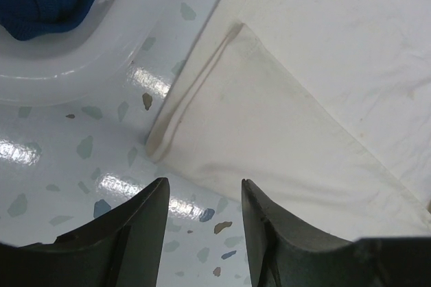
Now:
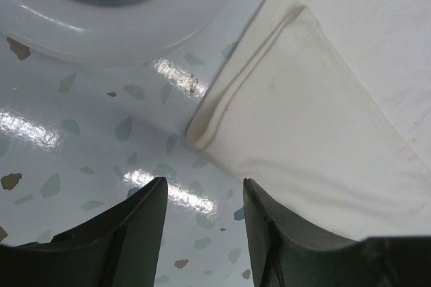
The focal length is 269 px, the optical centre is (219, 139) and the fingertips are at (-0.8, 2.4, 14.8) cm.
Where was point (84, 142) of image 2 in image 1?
[48, 162]
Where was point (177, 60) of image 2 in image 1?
[130, 80]
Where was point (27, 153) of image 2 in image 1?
out of view
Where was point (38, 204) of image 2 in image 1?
[6, 223]
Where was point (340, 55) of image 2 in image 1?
[282, 65]
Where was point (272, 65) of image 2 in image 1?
[219, 78]
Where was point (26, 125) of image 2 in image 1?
out of view
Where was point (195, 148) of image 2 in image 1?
[153, 159]
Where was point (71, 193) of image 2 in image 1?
[38, 211]
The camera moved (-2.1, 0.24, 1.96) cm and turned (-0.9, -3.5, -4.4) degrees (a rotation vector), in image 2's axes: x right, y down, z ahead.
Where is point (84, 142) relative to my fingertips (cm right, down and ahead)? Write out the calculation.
Same point in image 1: (48, 162)
Lens distortion: small, but the point shifts too little to triangulate reliably
Depth by eye ~ 16.7 cm
Right of the camera = (x - centre x) * depth / focal length = (84 - 219) * 16.7 / 269 = -8.4 cm
Down from the camera = (y - centre y) * depth / focal length = (142 - 139) * 16.7 / 269 = 0.2 cm
Offset = (right, down, depth) - fingertips = (-8.4, 0.2, 16.7) - (-0.8, 2.4, 14.8) = (-7.6, -2.2, 1.9) cm
Is that point where the fingertips would close? no
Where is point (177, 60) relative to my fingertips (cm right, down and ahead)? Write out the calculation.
Same point in image 1: (130, 80)
Lens distortion: small
With the camera's turn undone = (130, 80) rotated by (0.9, 3.5, 4.4) degrees = (152, 71)
Disparity in x = 152 - 177 = -25 px
Pixels from centre = 152 - 219 = -67 px
Depth = (focal length * move right - pixels from centre * move ahead) / disparity = (269 * (-2.1) - (-67) * 1.96) / (-25) = (-564.9 - (-131.32)) / (-25) = -433.58 / (-25) = 17.3 cm
Right of the camera = (x - centre x) * depth / focal length = (177 - 219) * 17.3 / 269 = -2.7 cm
Down from the camera = (y - centre y) * depth / focal length = (60 - 139) * 17.3 / 269 = -5.1 cm
Offset = (right, down, depth) - fingertips = (-2.7, -5.1, 17.3) - (-0.8, 2.4, 14.8) = (-1.9, -7.5, 2.5) cm
Is that point where the fingertips would close? no
